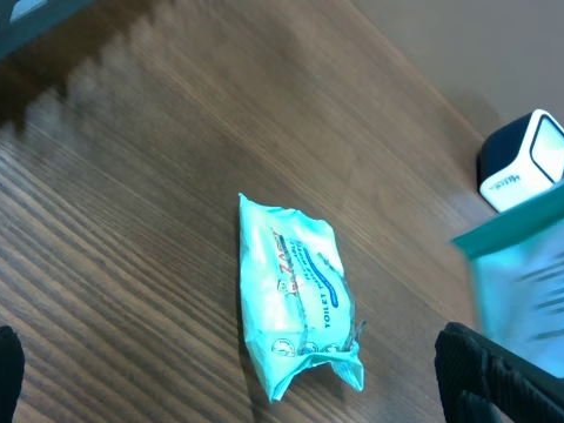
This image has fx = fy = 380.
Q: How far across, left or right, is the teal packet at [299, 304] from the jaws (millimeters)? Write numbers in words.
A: right: thirty-three millimetres
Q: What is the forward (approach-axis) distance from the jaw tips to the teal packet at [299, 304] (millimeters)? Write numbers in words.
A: ninety-three millimetres
